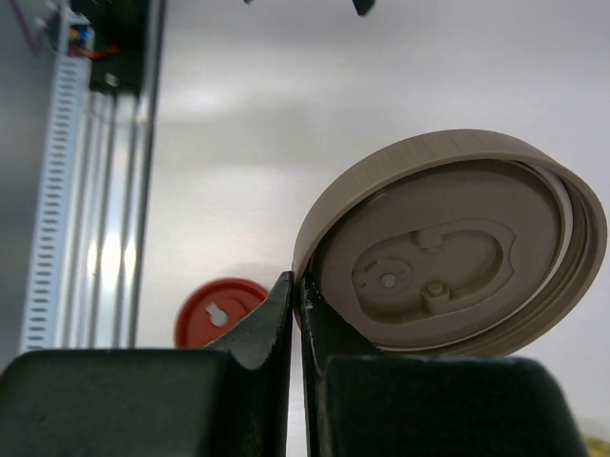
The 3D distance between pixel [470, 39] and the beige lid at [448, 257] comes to 48.2 cm.
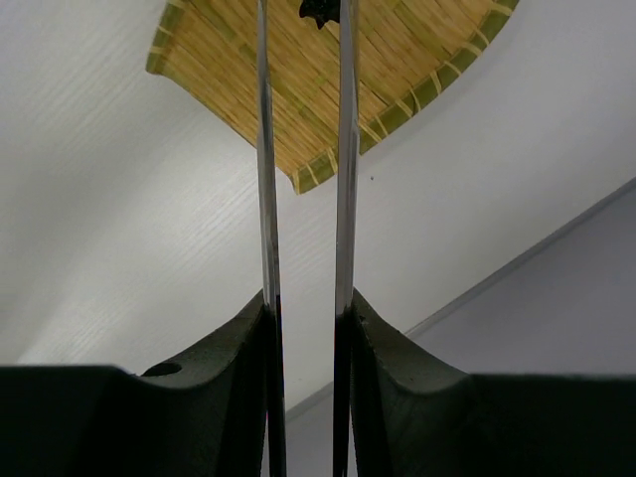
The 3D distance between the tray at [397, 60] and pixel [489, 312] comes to 25.4 cm.
